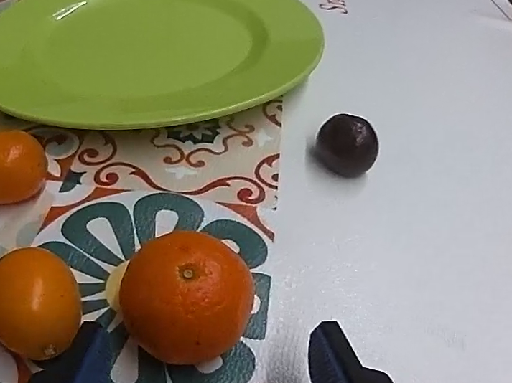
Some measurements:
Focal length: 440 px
From the image, the width of the big orange seen at (185,288) is estimated at 39 millimeters.
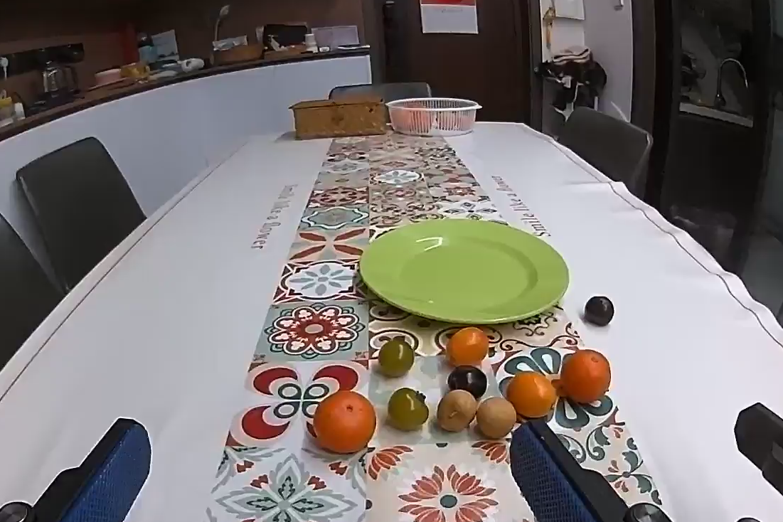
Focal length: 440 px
From the image, the width of the orange seen at (344,417) is estimated at 40 millimeters.
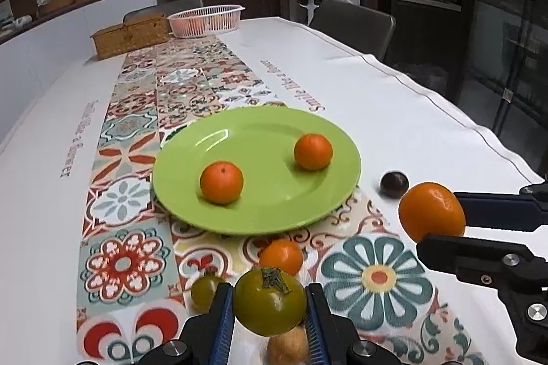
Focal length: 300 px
From the image, the width of the green fruit seen at (268,301) is estimated at 28 millimeters.
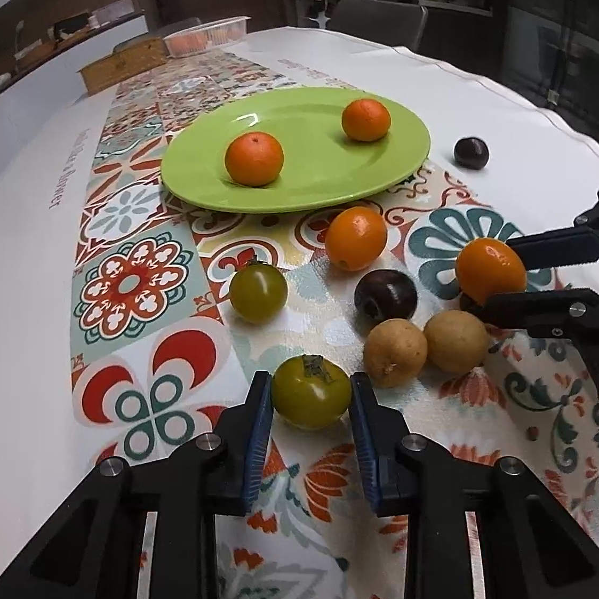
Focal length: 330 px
From the image, the width of the green tomato seen at (312,391) is estimated at 28 millimeters.
